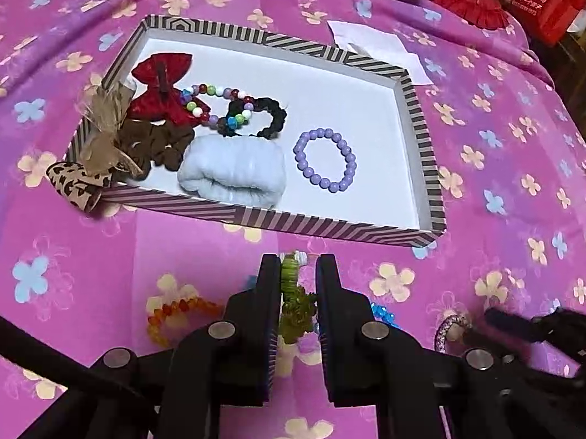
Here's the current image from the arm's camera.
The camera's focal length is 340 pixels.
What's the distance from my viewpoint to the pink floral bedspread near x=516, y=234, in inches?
14.0in or so.
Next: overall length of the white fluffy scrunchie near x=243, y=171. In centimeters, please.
Around 8.0cm long.
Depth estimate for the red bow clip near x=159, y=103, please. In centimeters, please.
Its depth is about 29.8cm.
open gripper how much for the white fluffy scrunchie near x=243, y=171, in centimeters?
About 5.4cm, judging by the image.
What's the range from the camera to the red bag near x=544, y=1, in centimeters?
It's about 89.7cm away.
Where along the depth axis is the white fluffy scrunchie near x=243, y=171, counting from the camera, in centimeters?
Somewhere near 25.3cm.
